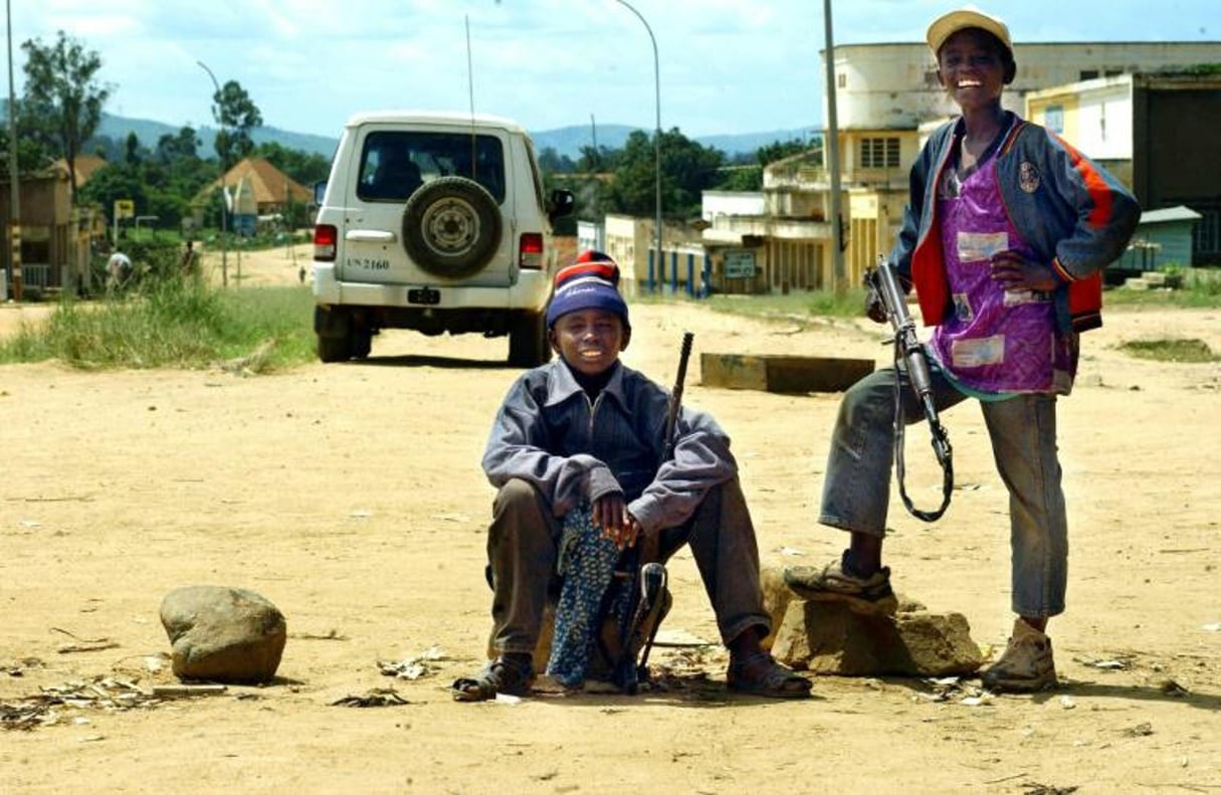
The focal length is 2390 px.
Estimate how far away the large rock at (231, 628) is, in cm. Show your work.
Edges: (160, 622), (286, 622)
Physical size ≈ 34.3 cm
Size in the image = 286 − 160 = 126 px
Distance = focal length × physical size ÷ size in the image = 2390 × 34.3 ÷ 126 = 650.6 cm
